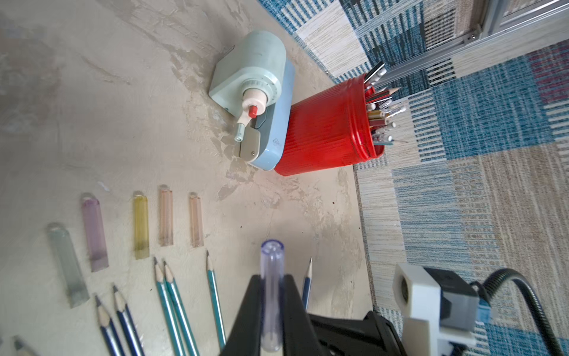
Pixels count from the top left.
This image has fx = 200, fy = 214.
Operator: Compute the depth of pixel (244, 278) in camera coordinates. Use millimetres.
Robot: Approximately 239 millimetres.
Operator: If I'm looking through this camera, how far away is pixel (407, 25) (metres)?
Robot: Depth: 0.508 metres.
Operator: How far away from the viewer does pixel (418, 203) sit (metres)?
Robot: Estimated at 0.606 metres.
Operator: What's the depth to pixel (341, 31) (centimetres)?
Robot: Close to 50.7 centimetres.
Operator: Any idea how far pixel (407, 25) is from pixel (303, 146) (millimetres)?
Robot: 501 millimetres
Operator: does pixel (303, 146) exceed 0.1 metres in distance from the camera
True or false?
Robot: true
